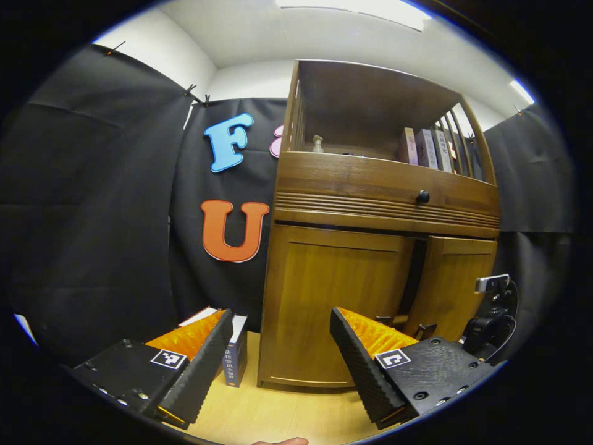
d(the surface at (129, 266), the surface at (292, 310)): 66 cm
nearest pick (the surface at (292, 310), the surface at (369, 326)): the surface at (369, 326)
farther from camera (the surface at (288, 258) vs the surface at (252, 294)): the surface at (252, 294)
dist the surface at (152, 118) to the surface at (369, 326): 98 cm
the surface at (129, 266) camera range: 54 cm
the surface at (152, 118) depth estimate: 55 cm
